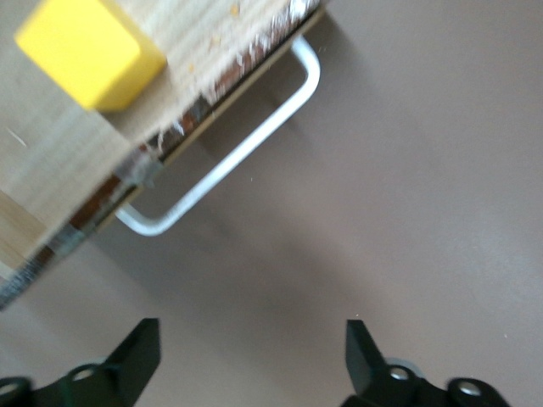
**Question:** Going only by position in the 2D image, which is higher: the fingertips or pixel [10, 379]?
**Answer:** The fingertips.

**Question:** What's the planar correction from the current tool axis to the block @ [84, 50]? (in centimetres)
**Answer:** 9.3 cm to the left and 14.6 cm up.

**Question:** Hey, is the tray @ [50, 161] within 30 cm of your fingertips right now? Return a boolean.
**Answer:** True

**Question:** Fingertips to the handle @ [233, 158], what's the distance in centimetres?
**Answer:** 12.1 cm.

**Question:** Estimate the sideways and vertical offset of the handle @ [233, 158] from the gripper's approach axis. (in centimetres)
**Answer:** 1.9 cm to the left and 9.0 cm up.

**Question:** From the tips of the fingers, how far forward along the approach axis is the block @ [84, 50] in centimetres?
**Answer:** 2.6 cm.

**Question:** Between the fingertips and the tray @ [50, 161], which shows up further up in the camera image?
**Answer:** The tray @ [50, 161].

